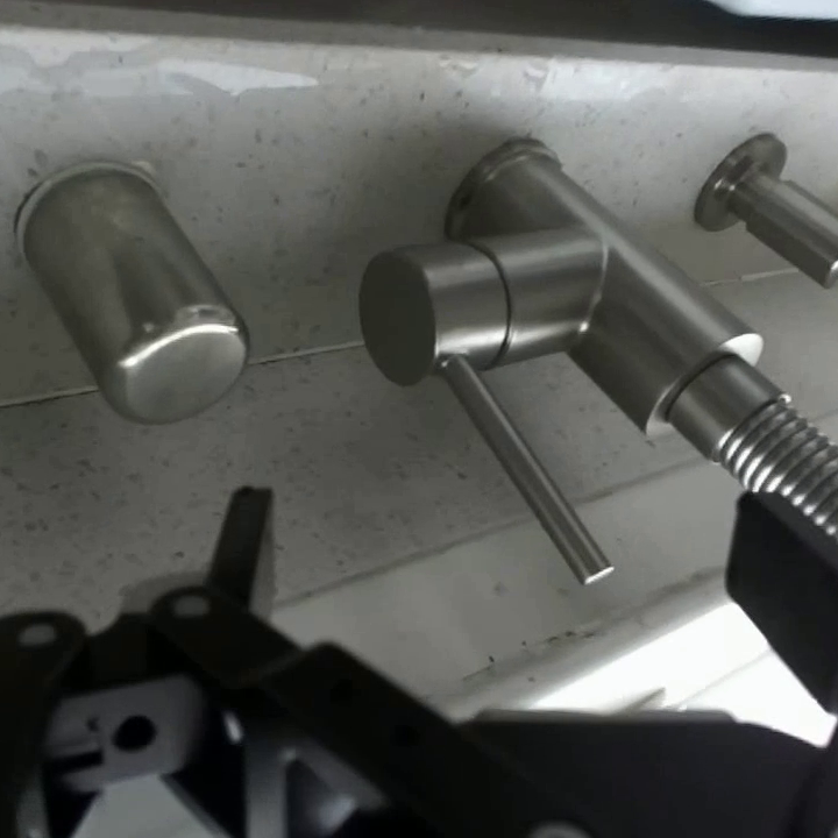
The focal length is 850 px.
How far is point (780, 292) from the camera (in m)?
0.503
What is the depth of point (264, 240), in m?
0.293
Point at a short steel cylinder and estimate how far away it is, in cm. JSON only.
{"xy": [134, 291], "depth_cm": 21.5}
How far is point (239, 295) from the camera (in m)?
0.306
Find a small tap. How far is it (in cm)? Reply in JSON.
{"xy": [786, 210], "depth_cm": 40.1}
